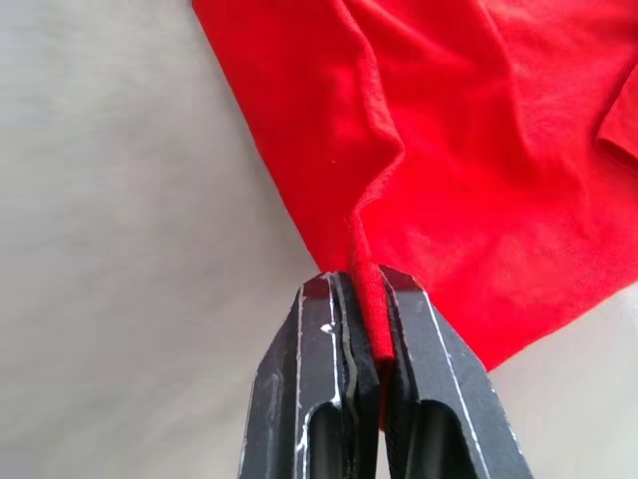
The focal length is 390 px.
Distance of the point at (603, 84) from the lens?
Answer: ~21.0cm.
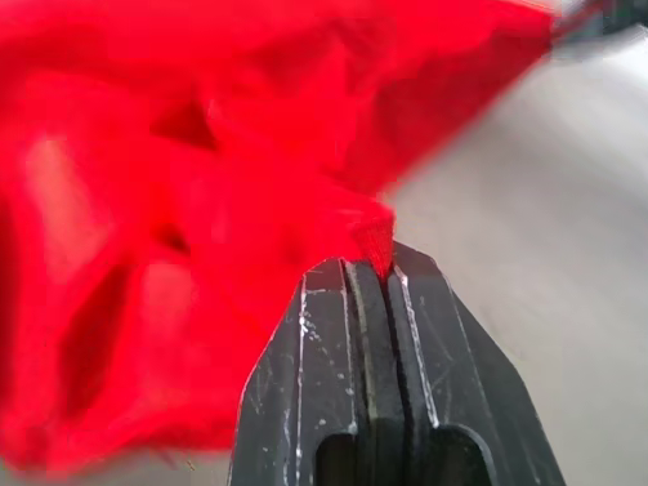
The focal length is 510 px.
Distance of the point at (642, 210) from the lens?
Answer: ~31.3cm.
